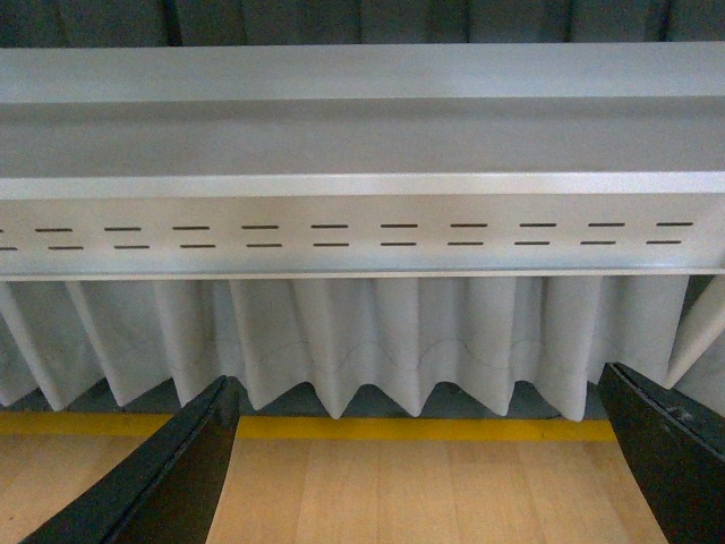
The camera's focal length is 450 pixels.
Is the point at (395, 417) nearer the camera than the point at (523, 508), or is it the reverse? the point at (523, 508)
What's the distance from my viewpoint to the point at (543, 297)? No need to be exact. 0.74 metres
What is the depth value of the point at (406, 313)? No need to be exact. 0.71 metres
